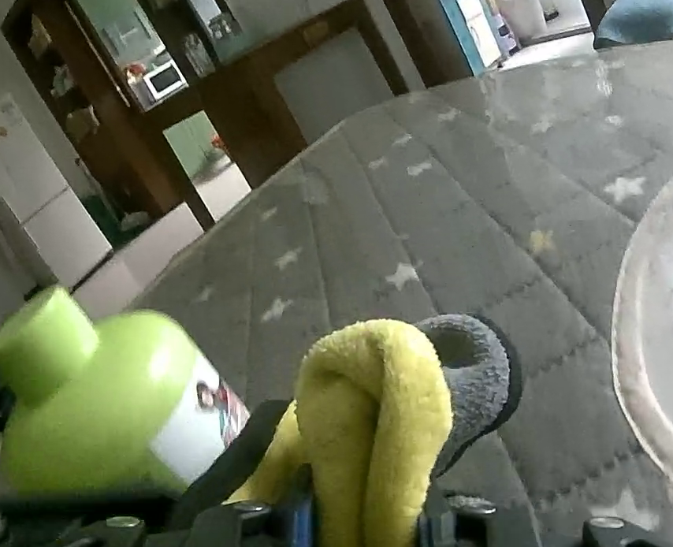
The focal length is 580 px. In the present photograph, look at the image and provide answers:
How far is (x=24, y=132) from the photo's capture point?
12.101 feet

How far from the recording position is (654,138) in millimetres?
316

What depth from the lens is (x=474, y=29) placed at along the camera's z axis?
120.49 inches

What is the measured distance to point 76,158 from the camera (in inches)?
161.52

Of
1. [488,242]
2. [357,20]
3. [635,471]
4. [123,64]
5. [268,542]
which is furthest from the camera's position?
[123,64]

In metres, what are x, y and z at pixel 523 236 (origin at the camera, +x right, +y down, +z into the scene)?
(0.095, -0.020, 0.292)

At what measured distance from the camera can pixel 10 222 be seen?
370.7cm

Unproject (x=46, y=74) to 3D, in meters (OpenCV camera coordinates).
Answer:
(-2.174, -1.547, 3.883)

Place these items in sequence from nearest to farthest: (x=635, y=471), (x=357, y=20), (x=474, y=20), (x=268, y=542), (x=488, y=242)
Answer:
(x=268, y=542) < (x=635, y=471) < (x=488, y=242) < (x=357, y=20) < (x=474, y=20)

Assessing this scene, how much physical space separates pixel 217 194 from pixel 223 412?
11.724 ft

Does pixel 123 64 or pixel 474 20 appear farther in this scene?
pixel 123 64

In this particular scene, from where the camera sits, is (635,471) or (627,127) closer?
(635,471)

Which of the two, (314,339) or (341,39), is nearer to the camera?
(314,339)

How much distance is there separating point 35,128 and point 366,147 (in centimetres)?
416.6

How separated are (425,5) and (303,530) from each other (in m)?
2.47

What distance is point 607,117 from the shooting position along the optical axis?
0.37 metres

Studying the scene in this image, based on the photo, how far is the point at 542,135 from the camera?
0.39 metres

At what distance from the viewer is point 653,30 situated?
99.2 centimetres

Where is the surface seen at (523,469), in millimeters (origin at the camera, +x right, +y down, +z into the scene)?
(60, 62, 174)

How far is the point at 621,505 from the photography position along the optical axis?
145mm

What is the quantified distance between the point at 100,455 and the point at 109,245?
4131mm

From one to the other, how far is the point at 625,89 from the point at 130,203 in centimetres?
405.0

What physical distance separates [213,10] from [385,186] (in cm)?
276.2
